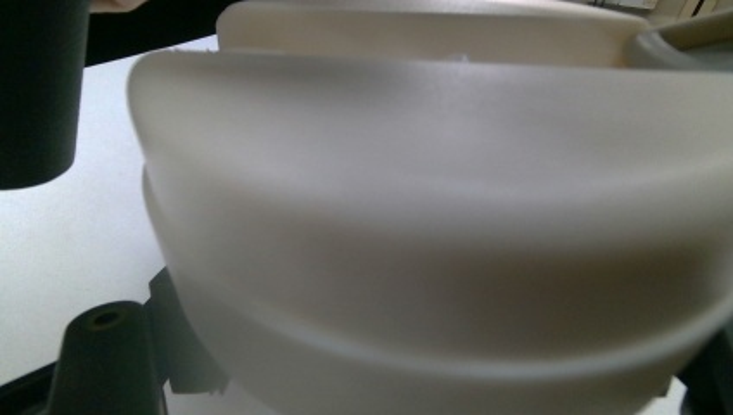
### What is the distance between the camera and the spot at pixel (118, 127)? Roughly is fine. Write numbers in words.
Two hundred sixty-nine millimetres

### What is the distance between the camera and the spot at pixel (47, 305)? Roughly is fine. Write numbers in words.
One hundred fifty-one millimetres

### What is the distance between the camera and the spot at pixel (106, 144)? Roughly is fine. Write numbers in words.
Two hundred fifty millimetres

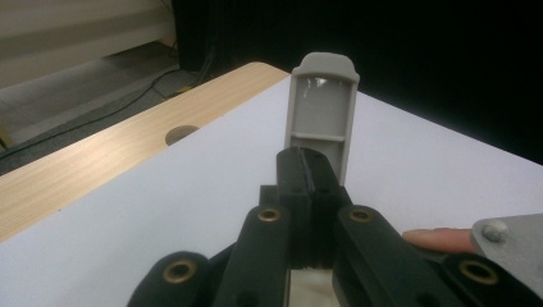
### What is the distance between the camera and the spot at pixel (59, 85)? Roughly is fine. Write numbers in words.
One thousand four hundred sixty-two millimetres

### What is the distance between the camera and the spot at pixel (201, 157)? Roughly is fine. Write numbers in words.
Three hundred three millimetres

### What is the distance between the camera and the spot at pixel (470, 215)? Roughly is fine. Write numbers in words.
Two hundred eighty-six millimetres

